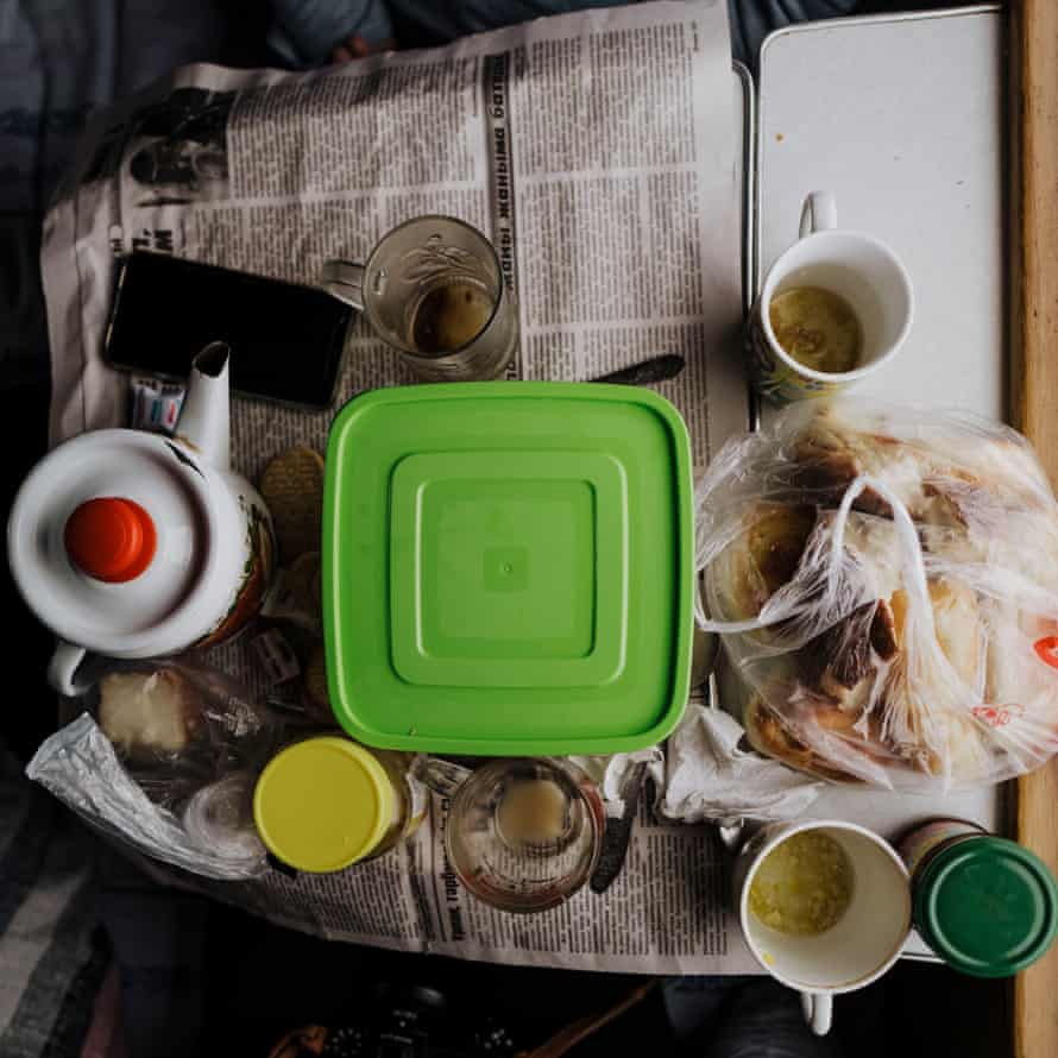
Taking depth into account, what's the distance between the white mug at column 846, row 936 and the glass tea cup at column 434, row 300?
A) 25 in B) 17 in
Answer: B
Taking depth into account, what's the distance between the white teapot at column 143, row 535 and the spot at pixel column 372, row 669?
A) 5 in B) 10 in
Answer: A
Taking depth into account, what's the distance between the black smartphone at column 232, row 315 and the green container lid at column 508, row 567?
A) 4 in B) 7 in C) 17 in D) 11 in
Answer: D
